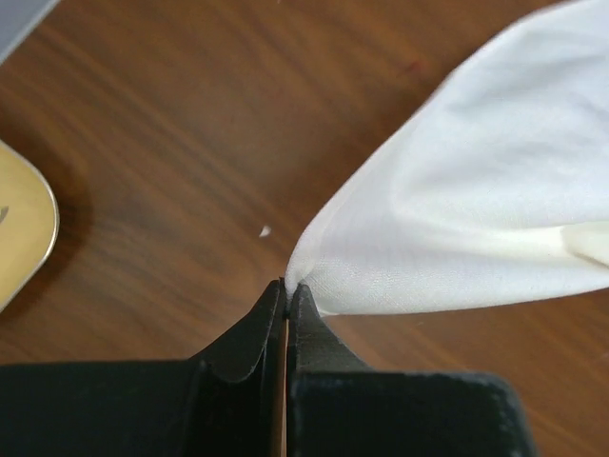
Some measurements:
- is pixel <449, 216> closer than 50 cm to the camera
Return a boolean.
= true
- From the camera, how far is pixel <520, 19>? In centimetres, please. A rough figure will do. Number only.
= 35
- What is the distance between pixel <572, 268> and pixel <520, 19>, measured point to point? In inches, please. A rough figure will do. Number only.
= 9
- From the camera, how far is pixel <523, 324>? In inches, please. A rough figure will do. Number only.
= 14
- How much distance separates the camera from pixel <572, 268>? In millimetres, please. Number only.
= 323
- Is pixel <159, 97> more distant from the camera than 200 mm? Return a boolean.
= true
